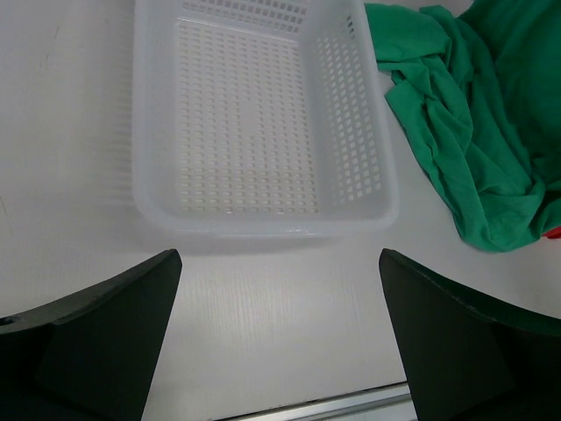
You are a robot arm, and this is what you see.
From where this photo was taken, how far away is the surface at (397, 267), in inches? The distance from the camera to the surface at (397, 267) is 5.0 inches.
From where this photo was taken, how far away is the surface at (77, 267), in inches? The distance from the camera to the surface at (77, 267) is 13.1 inches.
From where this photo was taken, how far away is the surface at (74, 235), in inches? The distance from the camera to the surface at (74, 235) is 13.3 inches.
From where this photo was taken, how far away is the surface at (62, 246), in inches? The distance from the camera to the surface at (62, 246) is 13.1 inches.
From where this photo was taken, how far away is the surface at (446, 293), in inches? The distance from the camera to the surface at (446, 293) is 3.6 inches.
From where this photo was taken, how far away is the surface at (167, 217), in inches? The distance from the camera to the surface at (167, 217) is 10.8 inches.
